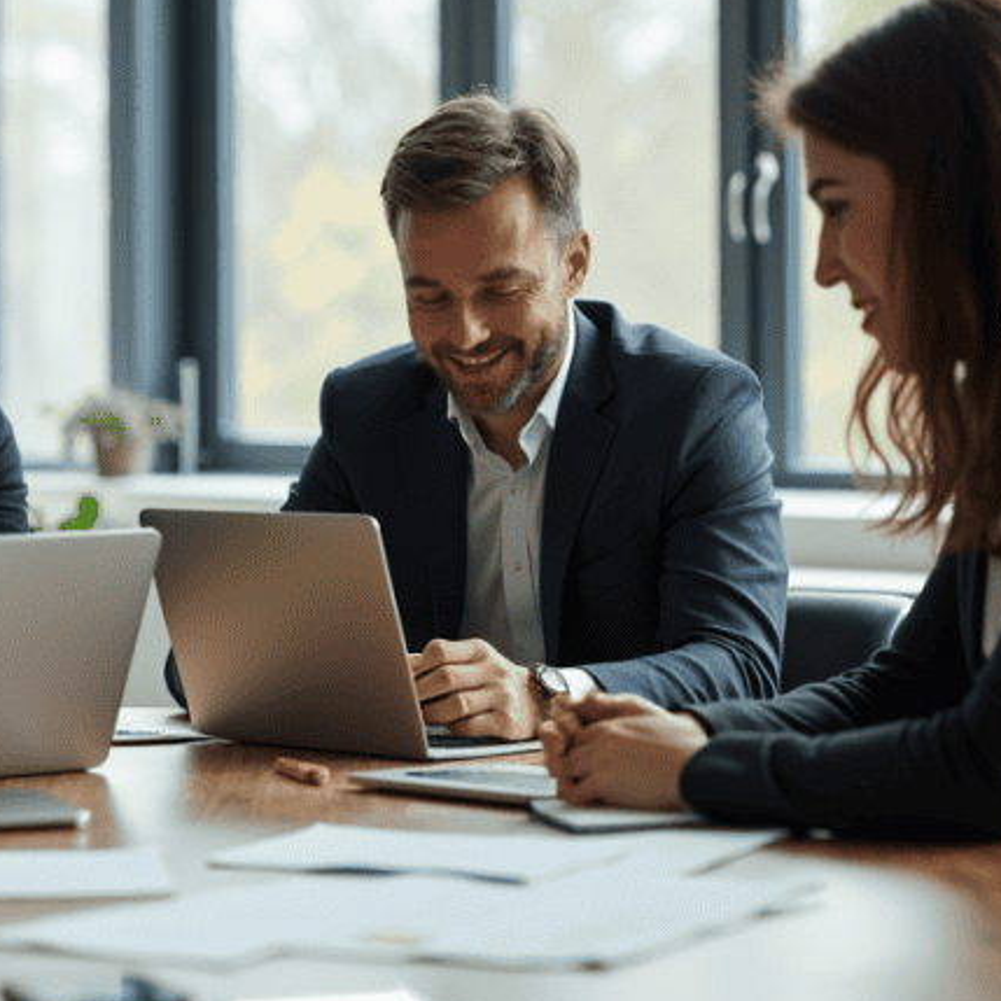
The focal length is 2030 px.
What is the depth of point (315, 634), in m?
1.99
